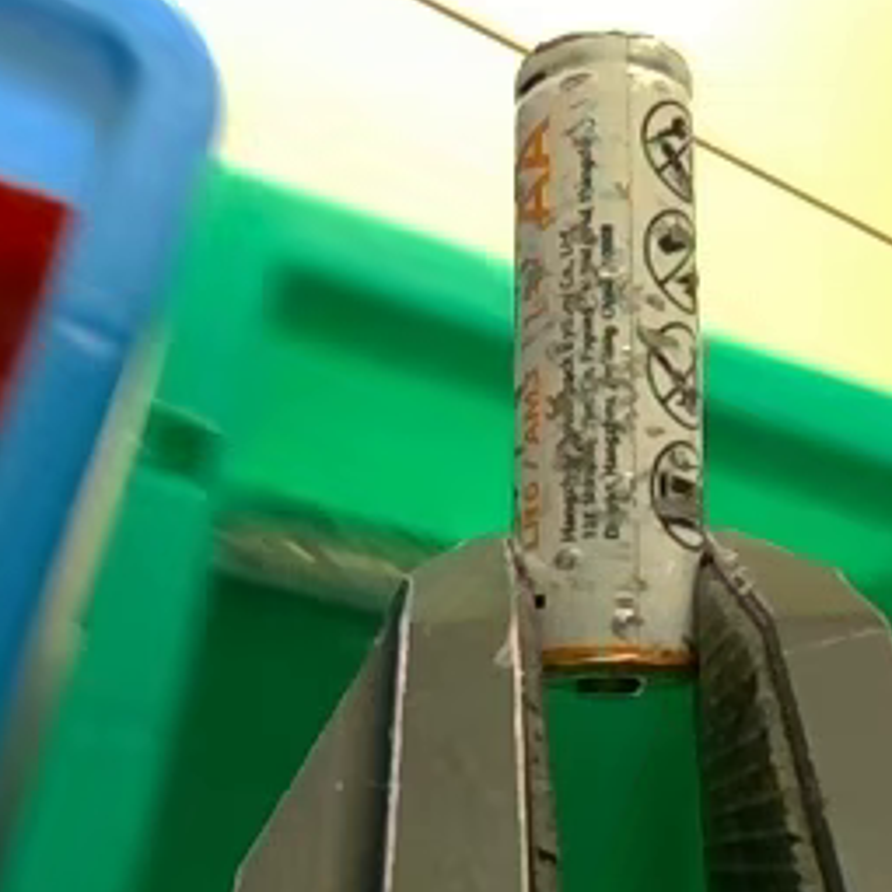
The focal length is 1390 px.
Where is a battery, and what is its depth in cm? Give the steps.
Location: (603, 355)
Opposite edges: (515, 351), (701, 351)
Apparent size = 701 − 515 = 186 px
True size ≈ 1.4 cm
Depth = focal length × true size / apparent size = 1390 × 1.4 / 186 = 10.5 cm
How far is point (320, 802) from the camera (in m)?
0.066
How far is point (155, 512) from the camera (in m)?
0.131
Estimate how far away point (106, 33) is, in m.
0.160
